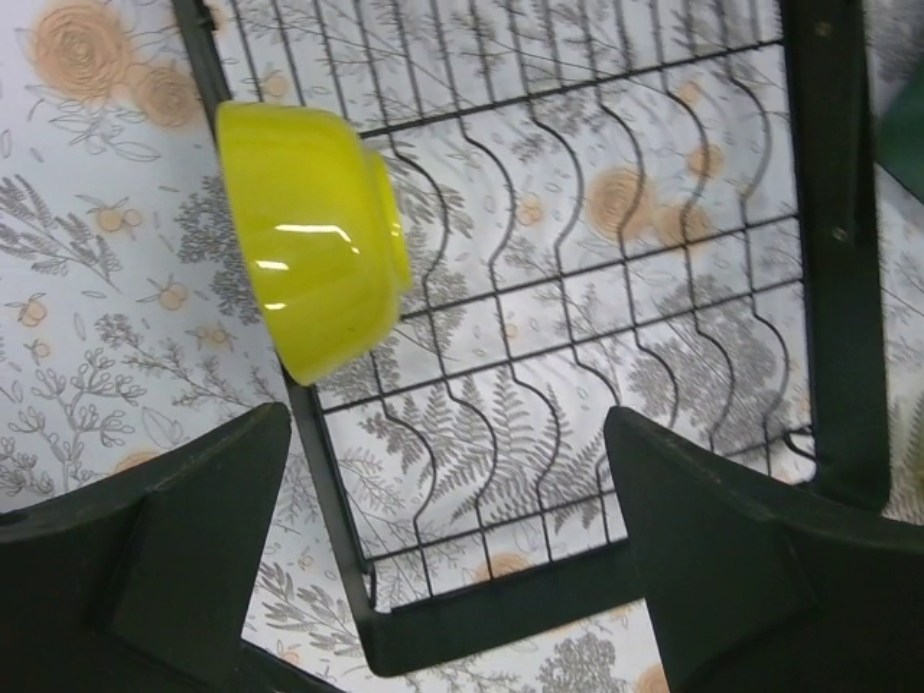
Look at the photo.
### Left or right: which way must the jaws travel to line up with the lime-yellow bowl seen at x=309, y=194?
left

### Ignoring left-right and up-down, how far ahead of the fingers along the gripper's axis is the lime-yellow bowl, in centimeters? Roughly is fine. Just the number.
7

